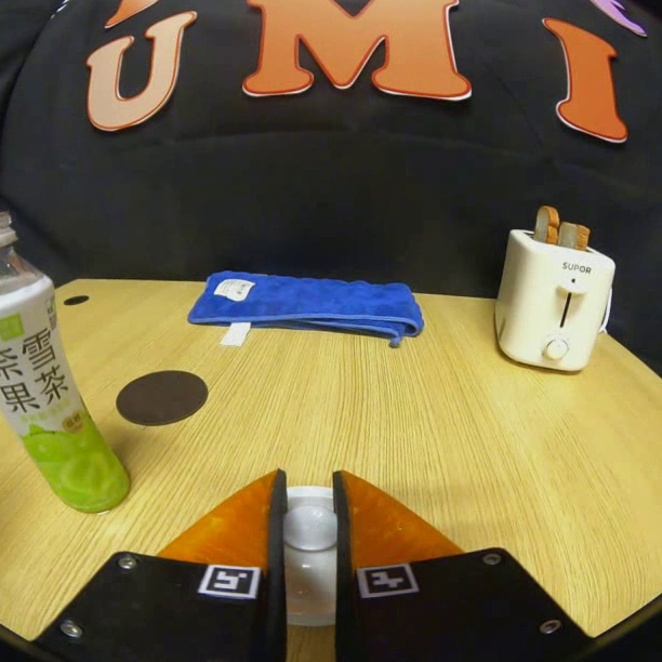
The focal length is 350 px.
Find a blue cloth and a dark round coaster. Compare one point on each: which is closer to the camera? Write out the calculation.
Blue cloth: pixel (302, 306), depth ≈ 50.7 cm
Dark round coaster: pixel (160, 397), depth ≈ 31.7 cm
Depths: 31.7 < 50.7
Answer: dark round coaster
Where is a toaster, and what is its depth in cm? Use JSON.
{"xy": [554, 299], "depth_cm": 33.3}
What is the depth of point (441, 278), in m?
0.602
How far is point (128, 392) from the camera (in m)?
0.320
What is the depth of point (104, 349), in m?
0.410
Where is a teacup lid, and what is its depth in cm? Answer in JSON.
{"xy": [309, 527], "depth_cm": 10.6}
